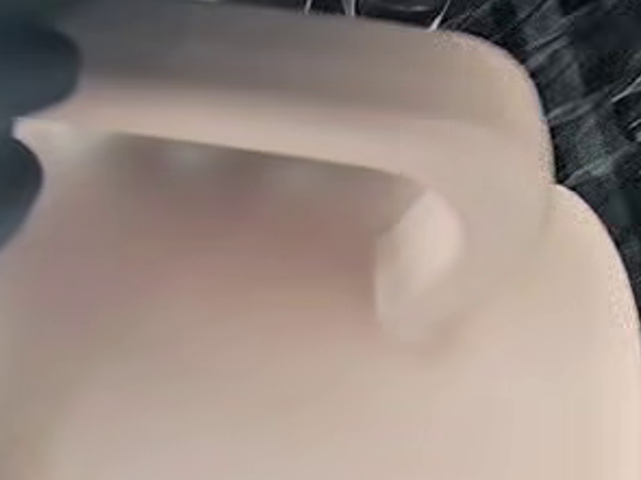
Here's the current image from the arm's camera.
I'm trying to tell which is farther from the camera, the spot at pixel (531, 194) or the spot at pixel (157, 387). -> spot at pixel (157, 387)
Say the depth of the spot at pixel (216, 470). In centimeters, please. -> 8.6
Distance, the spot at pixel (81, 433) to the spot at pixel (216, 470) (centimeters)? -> 1.8
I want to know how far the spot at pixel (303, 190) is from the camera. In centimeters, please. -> 9.1
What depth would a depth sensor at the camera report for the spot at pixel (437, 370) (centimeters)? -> 9.0
